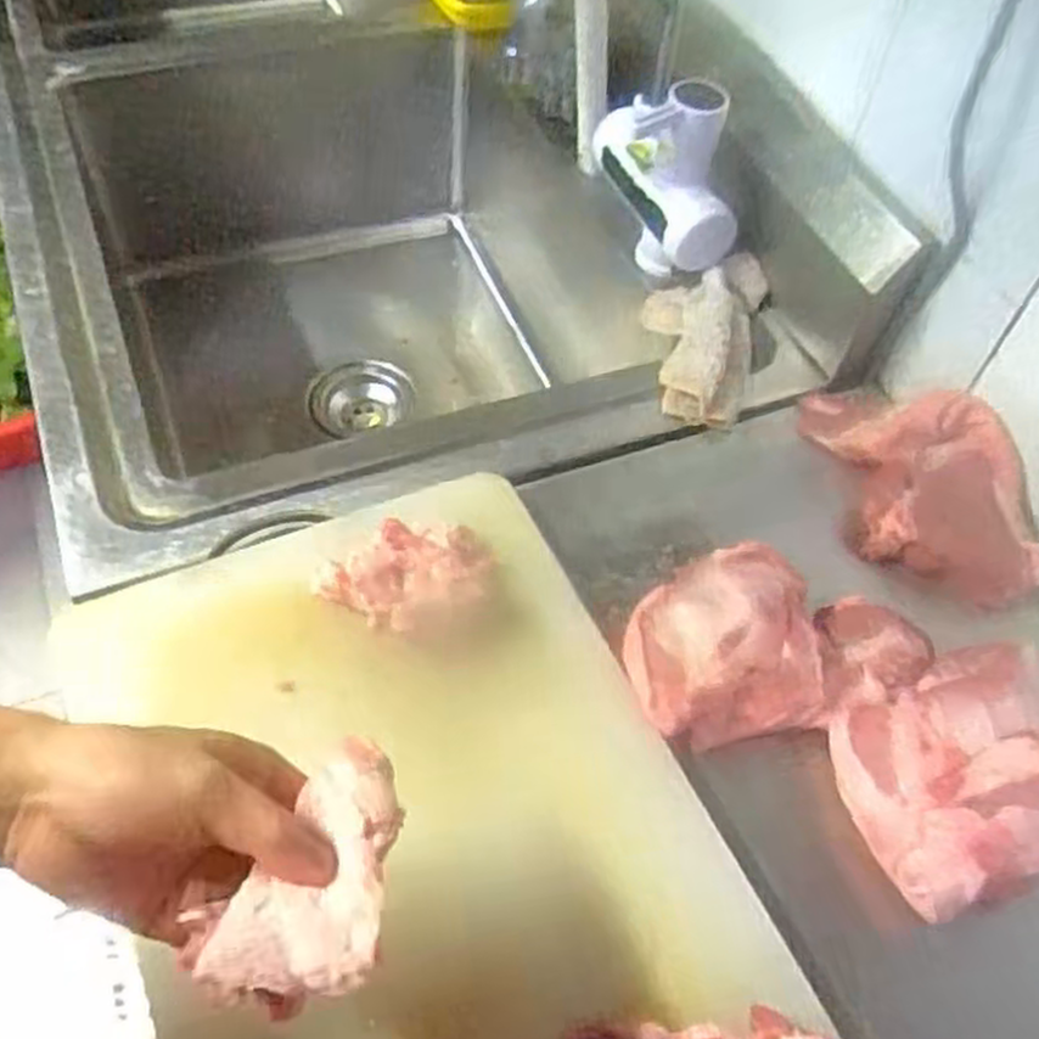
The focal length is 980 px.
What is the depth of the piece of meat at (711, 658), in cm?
58.4
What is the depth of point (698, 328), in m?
0.723
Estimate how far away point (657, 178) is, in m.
0.745
